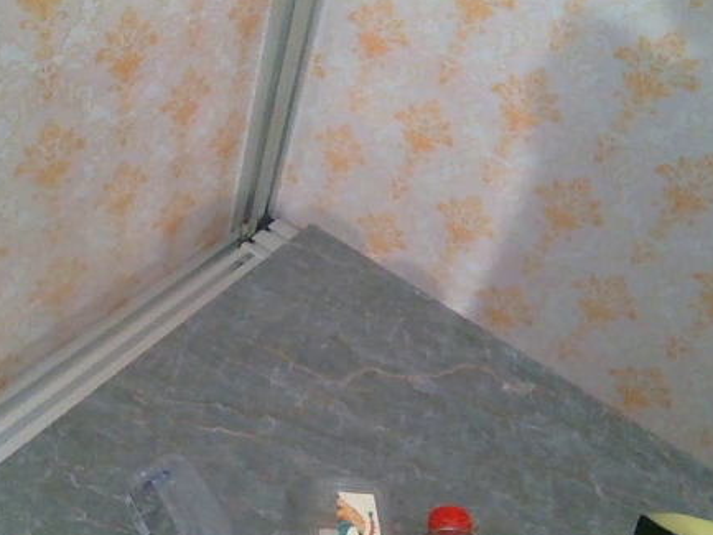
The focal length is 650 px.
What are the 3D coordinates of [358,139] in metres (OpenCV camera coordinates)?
(0.000, -0.124, 0.642)

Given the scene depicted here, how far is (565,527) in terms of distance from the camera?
518mm

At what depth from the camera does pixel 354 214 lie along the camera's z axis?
68.7cm

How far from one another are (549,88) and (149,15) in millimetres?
308

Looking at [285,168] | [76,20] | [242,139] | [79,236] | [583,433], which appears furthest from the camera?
[285,168]

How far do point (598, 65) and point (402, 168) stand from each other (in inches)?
7.61

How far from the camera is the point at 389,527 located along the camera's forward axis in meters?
0.415

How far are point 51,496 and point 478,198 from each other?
0.431 metres

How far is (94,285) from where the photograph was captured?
56.4 centimetres

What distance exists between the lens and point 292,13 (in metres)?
0.580

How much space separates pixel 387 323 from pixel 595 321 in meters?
0.189

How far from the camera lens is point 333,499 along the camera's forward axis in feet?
1.364

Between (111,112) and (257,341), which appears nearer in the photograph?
(111,112)

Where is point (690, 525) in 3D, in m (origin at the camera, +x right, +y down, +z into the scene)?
(0.044, 0.034, 0.086)

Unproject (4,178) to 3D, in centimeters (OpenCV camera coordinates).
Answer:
(-23.2, -5.9, 41.1)

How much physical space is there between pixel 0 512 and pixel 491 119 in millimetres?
482

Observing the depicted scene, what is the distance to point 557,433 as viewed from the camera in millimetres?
592

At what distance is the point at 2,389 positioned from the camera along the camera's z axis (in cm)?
51.3

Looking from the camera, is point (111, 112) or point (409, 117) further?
point (409, 117)

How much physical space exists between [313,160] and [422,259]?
152 millimetres

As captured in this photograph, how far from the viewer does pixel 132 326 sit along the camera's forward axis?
57.1cm

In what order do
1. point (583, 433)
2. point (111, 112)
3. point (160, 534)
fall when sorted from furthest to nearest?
point (583, 433), point (111, 112), point (160, 534)
